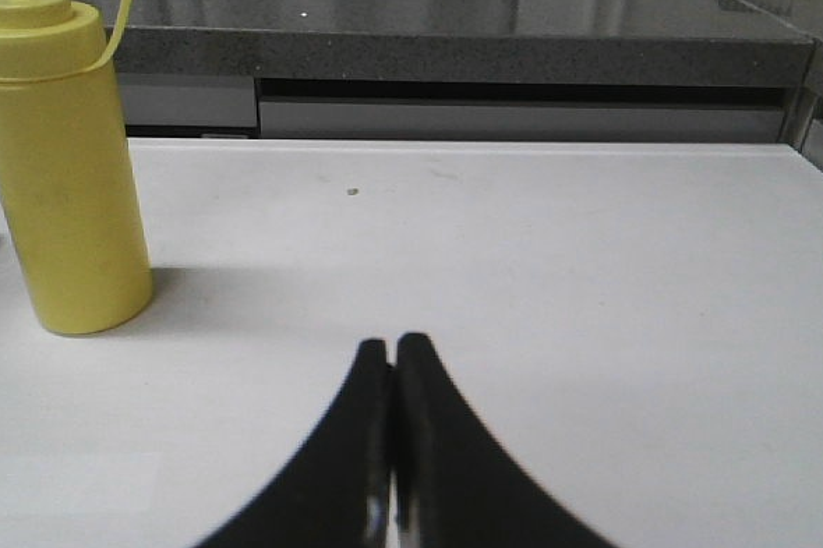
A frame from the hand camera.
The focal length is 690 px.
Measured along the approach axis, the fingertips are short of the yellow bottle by 19.8 cm.
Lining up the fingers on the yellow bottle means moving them 15.6 cm to the left and 1.8 cm up.
